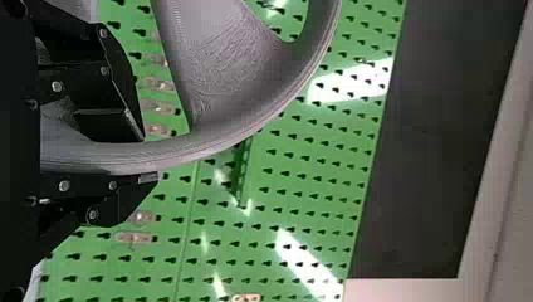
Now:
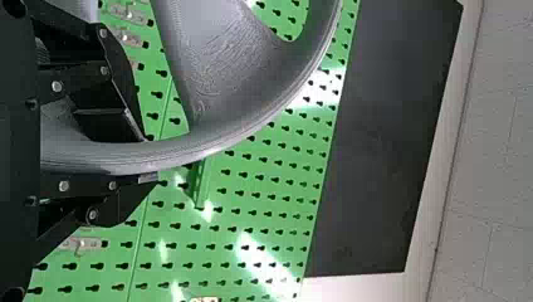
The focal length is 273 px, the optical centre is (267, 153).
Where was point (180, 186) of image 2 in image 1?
[223, 185]
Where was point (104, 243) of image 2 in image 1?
[155, 238]
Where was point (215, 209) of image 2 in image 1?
[257, 208]
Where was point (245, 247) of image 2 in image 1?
[287, 246]
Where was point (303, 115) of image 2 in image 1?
[347, 111]
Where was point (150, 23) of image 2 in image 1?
hidden
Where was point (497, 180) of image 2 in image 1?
out of view
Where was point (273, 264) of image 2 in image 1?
[315, 264]
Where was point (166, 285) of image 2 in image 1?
[211, 280]
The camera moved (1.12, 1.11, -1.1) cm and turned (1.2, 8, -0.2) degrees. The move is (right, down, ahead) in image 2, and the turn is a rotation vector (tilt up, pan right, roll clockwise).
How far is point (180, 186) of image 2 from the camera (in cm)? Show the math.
Match in image 1: (223, 185)
Lens distortion: small
Corrected for the turn = (223, 185) rotated by (-1.2, -8, 0.2) degrees = (182, 192)
Shift in y = 192 − 186 = 6 px, too small to triangulate
Depth by eye ≈ 66.5 cm
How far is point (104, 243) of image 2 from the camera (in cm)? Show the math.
Match in image 1: (155, 238)
Lens distortion: small
Corrected for the turn = (155, 238) rotated by (-1.2, -8, 0.2) degrees = (106, 250)
Shift in y = 250 − 243 = 7 px, too small to triangulate
Depth by eye ≈ 60.0 cm
